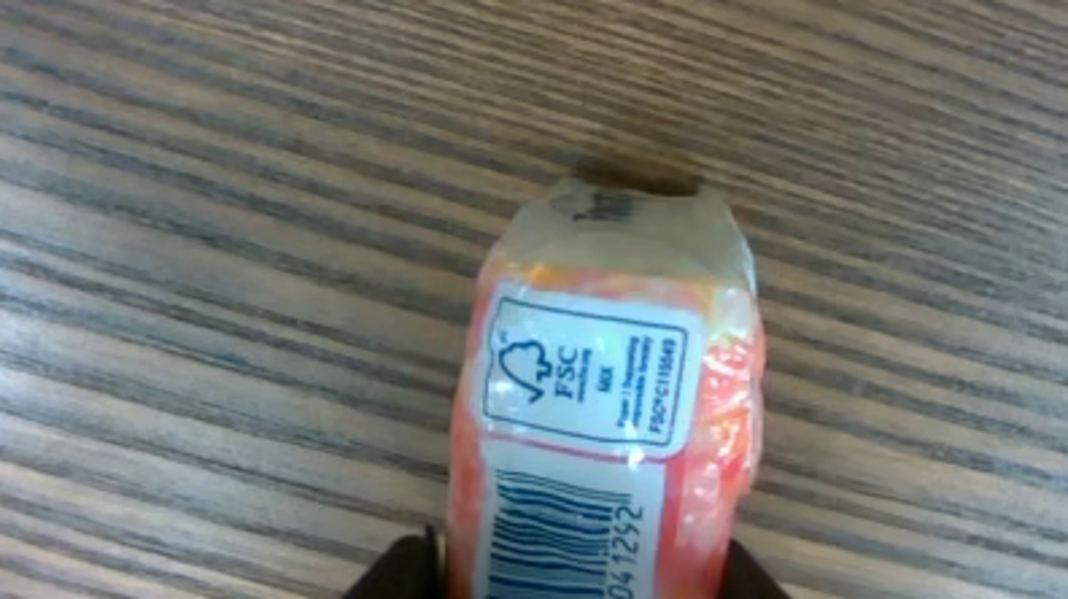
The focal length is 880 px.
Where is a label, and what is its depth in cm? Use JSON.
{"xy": [591, 371], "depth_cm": 7.7}
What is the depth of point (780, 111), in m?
0.121
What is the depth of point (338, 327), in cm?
13.1
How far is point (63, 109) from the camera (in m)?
0.125
